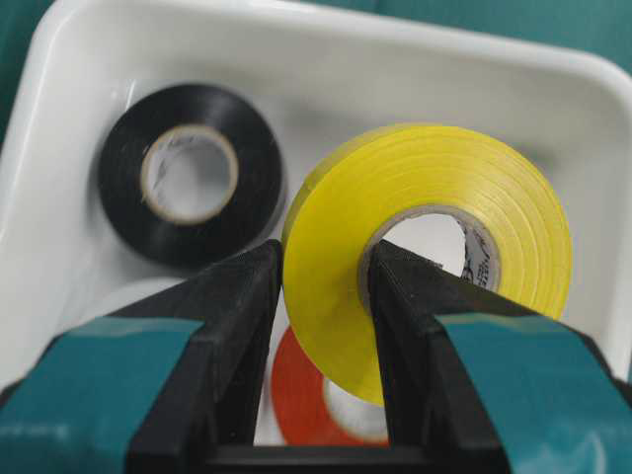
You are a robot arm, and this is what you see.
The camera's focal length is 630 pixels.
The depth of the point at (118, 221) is 9 inches.
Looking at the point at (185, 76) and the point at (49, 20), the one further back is the point at (185, 76).
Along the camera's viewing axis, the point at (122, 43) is 9 inches out.
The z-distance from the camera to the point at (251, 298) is 5 inches.
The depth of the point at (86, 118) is 9 inches.
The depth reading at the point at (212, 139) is 9 inches.
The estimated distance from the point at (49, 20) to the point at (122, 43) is 1 inch.
